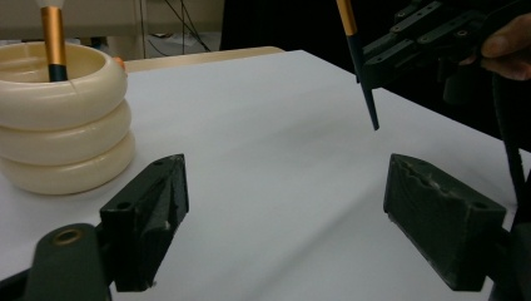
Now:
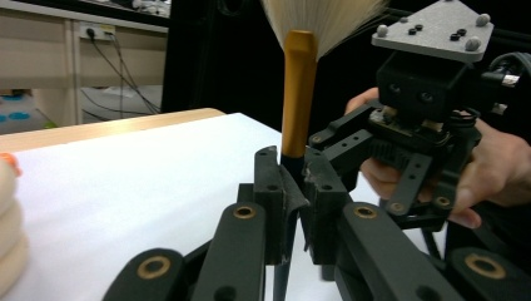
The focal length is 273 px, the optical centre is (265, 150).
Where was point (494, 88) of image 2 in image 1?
out of view
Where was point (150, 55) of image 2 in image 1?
[210, 1]
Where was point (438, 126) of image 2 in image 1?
out of view
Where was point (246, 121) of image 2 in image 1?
[308, 57]
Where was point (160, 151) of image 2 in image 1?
[228, 80]
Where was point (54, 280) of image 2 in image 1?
hidden
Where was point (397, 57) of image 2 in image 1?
moved
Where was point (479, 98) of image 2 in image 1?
out of view
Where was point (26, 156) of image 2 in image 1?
hidden
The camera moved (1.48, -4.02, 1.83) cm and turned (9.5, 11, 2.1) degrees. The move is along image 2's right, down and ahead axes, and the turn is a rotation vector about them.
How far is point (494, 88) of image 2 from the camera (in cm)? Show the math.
Same point in image 1: out of view, so can't triangulate
Estimated depth ≈ 16.8 cm
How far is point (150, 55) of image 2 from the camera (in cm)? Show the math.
Same point in image 1: (210, 1)
Lens distortion: small
Without the rotation = (210, 1) rotated by (-9.5, -11, -2.1) degrees = (154, 52)
Parallax in x = 154 − 150 = 4 px, too small to triangulate
Estimated depth ≈ 166.3 cm
